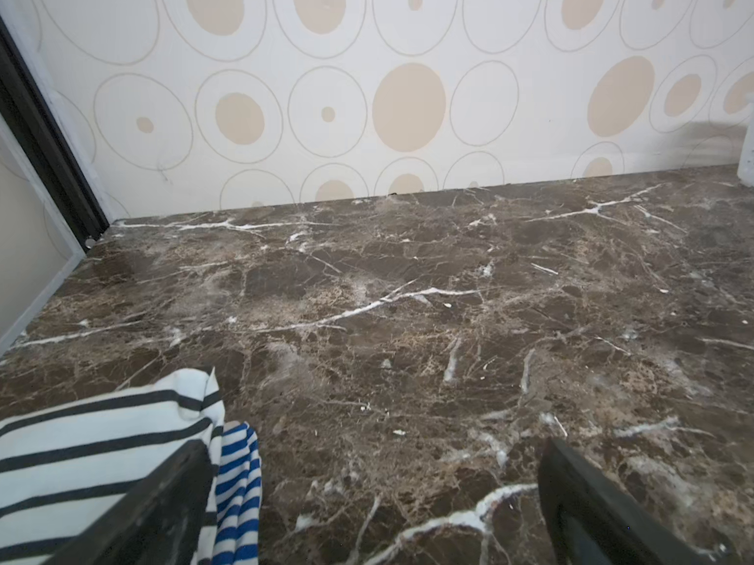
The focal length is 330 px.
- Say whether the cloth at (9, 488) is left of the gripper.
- yes
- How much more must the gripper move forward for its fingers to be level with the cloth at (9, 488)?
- 2.4 cm in the pointing direction.
